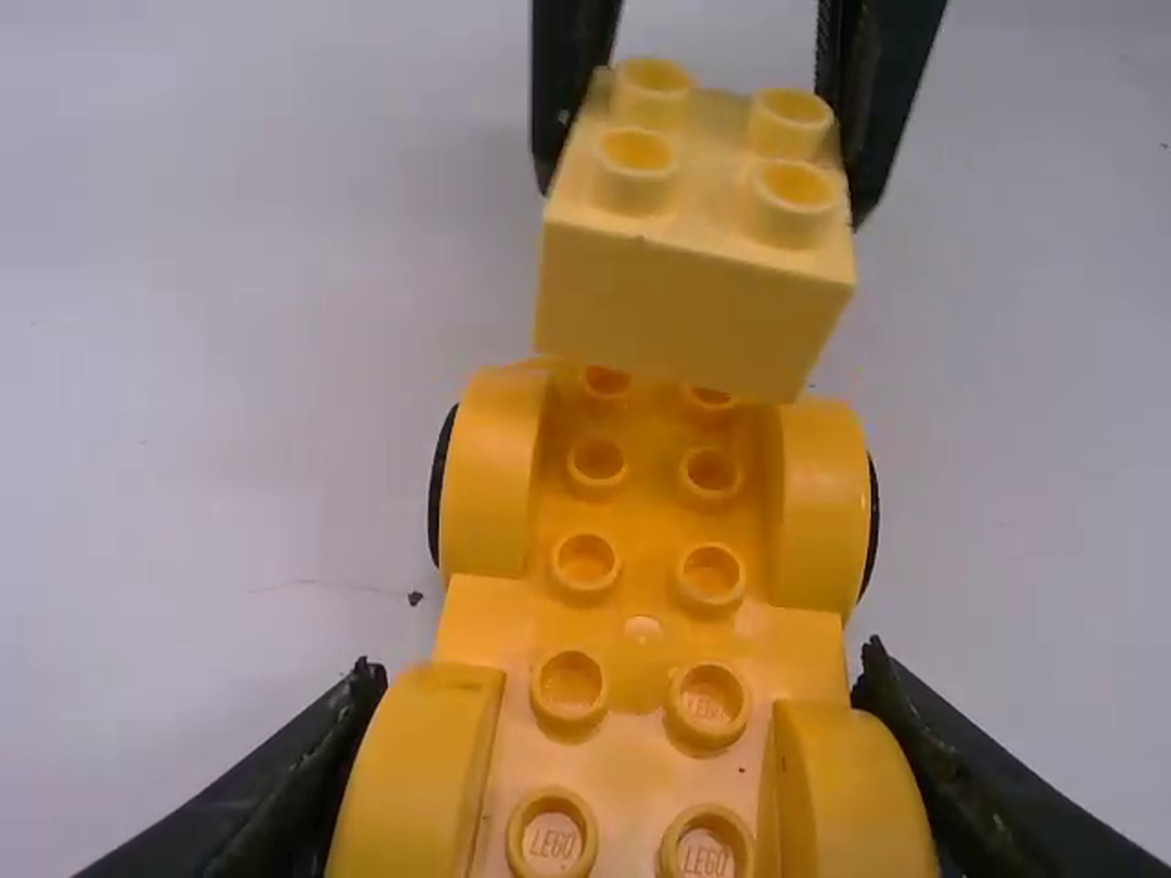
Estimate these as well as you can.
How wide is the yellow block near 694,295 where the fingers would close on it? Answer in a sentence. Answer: The physical width of the yellow block near 694,295 comes out to 3.2 cm.
